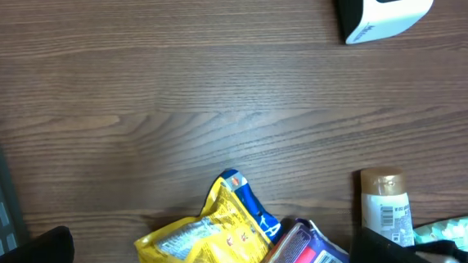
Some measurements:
In the wrist camera image, what side-to-side and up-down translation aligns the tool tip with the yellow packet (inches)?
Answer: left by 0.2, down by 7.1
Depth to the yellow packet, please. (in inches)
Answer: 12.5
